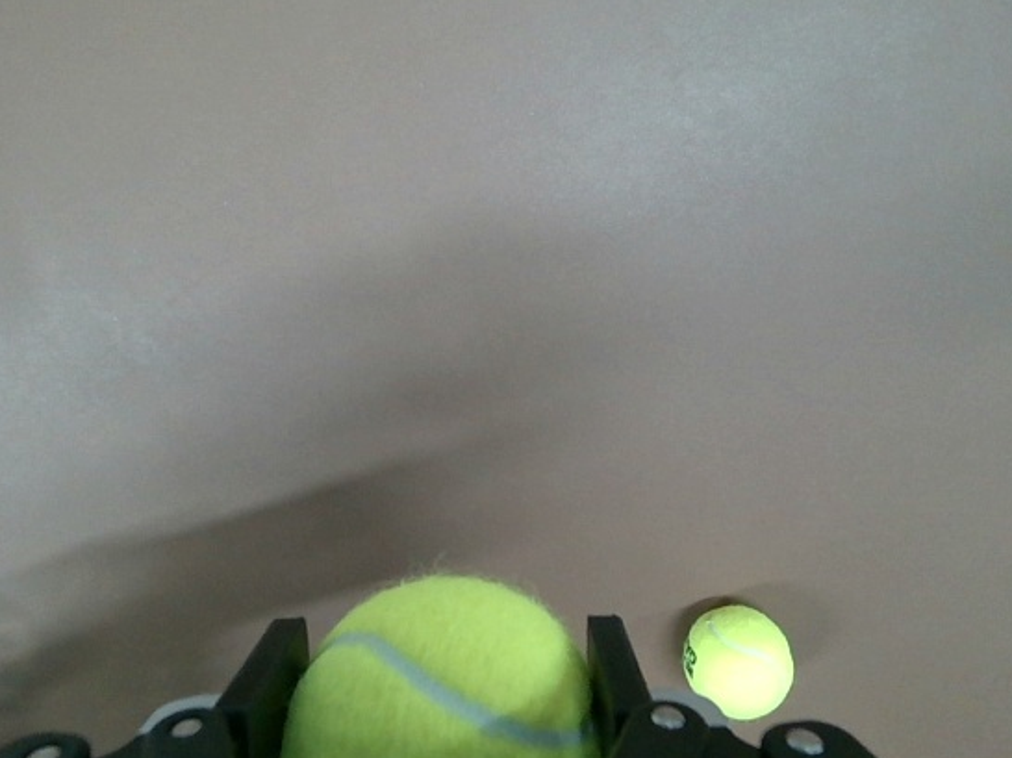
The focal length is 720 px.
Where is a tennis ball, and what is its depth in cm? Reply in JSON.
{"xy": [442, 707], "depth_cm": 12.0}
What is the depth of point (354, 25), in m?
0.413
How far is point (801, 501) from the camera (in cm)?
46.3
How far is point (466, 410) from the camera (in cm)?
46.6
